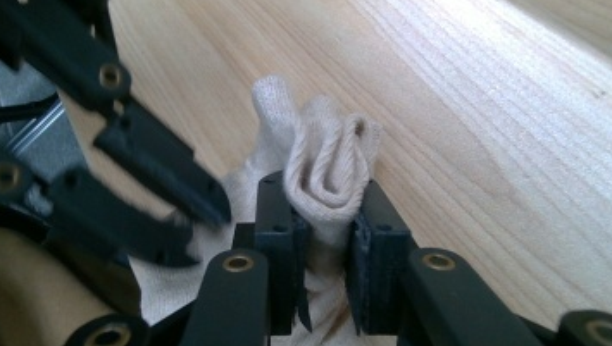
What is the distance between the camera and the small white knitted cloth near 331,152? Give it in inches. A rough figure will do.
4 in.
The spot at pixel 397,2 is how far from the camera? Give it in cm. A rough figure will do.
14 cm.
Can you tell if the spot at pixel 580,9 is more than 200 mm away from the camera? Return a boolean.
False
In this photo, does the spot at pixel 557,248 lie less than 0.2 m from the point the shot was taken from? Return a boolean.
True
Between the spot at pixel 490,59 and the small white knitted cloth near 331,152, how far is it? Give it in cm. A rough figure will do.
7 cm.
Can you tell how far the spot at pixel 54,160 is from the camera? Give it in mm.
1120 mm.
